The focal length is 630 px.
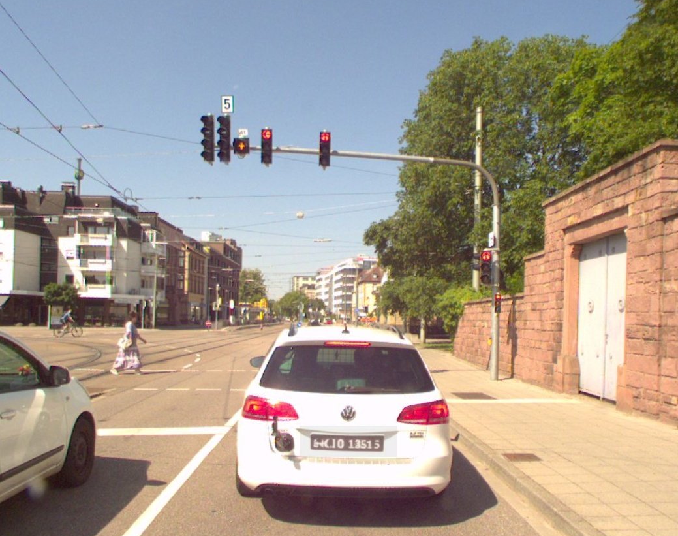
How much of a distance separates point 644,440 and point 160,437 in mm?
5701

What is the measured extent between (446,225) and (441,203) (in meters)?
1.38

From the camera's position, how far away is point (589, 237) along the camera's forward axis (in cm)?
1170

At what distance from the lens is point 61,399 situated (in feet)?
17.3

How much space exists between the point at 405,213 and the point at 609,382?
614 inches

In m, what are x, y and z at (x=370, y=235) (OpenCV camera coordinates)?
(1.41, -1.41, 28.94)

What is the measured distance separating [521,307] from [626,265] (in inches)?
223

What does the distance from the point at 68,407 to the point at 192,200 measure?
1738 cm

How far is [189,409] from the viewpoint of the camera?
10.0 metres

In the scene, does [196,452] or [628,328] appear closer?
[196,452]

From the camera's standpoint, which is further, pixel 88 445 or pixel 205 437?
pixel 205 437

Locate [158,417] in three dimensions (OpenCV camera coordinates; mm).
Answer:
(-2692, 2214, 9252)

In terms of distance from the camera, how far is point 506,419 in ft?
29.3

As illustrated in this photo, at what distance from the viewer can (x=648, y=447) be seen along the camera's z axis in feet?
21.9

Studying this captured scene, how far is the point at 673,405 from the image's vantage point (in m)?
8.48

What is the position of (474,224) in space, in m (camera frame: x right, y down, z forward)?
(5.39, -1.65, 25.54)

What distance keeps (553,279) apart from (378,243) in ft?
51.9

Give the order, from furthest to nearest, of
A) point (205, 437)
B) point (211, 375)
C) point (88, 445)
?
point (211, 375)
point (205, 437)
point (88, 445)

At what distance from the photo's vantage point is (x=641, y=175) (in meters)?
9.62

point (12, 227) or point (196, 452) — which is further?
point (12, 227)

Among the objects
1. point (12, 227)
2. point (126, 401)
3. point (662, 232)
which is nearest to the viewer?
point (662, 232)

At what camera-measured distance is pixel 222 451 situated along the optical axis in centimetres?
687

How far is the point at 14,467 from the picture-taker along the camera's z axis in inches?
169
